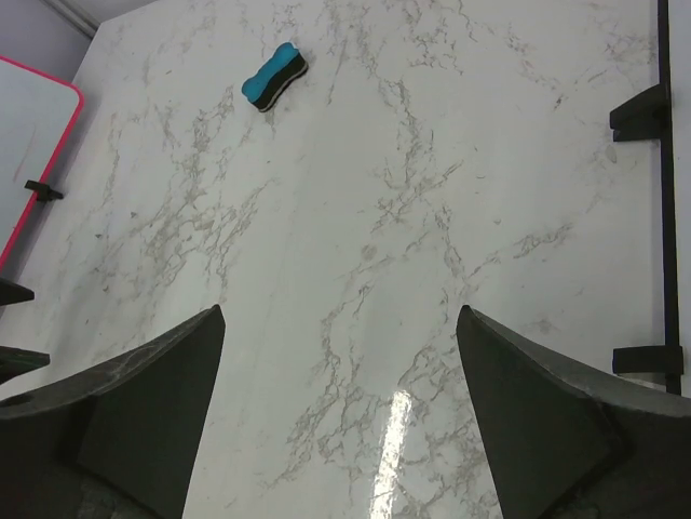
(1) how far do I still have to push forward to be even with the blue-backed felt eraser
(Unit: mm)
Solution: 350
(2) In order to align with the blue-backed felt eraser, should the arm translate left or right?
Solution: left
